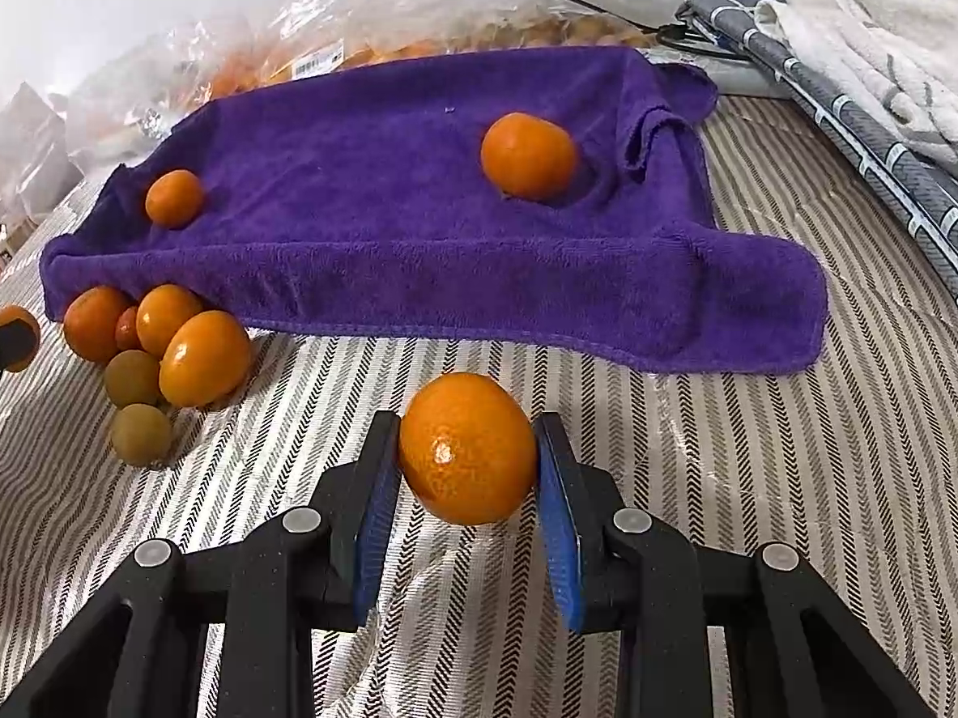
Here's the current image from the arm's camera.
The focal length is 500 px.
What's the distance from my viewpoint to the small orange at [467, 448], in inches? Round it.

4 inches or so.

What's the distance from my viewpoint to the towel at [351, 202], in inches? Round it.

10 inches or so.

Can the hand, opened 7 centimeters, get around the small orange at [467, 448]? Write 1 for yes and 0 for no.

1

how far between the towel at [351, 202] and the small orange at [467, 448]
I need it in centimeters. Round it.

approx 18 centimeters

